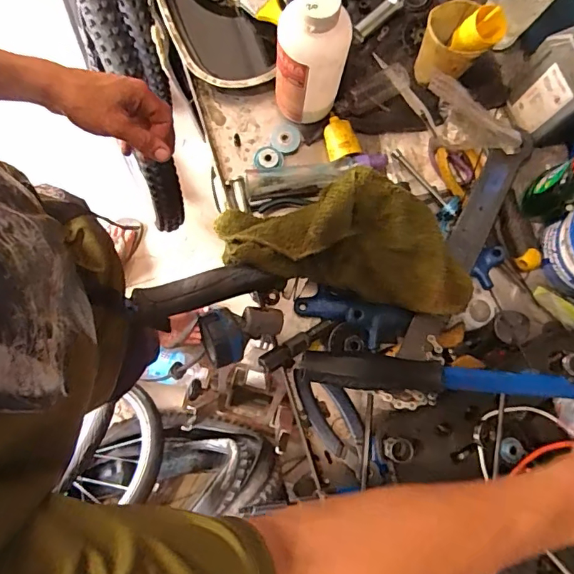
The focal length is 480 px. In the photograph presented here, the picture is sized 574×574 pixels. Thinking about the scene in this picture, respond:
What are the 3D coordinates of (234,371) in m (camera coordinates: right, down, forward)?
(-0.135, 0.213, 1.270)

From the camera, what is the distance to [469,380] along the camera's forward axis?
1.604ft

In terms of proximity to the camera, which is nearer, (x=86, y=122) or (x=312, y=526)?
(x=312, y=526)

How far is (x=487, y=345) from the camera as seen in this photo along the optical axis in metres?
0.553

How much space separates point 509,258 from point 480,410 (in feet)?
0.590

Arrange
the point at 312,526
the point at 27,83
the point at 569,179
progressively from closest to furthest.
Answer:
the point at 312,526 → the point at 27,83 → the point at 569,179

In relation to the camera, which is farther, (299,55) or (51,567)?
(299,55)

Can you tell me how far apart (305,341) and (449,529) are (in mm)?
235

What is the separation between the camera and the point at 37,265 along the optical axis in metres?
0.359

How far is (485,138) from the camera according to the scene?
56.8 cm

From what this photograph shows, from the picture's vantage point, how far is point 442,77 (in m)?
0.533

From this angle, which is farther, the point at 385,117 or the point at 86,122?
the point at 385,117

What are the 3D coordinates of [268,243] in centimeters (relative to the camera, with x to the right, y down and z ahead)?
(-1.9, -4.8, 51.1)

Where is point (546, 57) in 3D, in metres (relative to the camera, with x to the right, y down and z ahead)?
(0.273, -0.241, 0.492)

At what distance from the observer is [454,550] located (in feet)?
1.128

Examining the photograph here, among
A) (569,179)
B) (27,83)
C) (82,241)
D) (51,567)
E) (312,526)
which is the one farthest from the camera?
(82,241)

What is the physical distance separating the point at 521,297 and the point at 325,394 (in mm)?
264

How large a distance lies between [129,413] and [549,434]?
1.094 metres

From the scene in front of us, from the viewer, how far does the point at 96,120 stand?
464mm

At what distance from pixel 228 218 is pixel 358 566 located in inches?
14.29

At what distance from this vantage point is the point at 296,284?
596 mm

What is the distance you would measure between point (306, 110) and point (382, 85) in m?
0.120

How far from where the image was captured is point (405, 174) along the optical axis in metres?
0.586
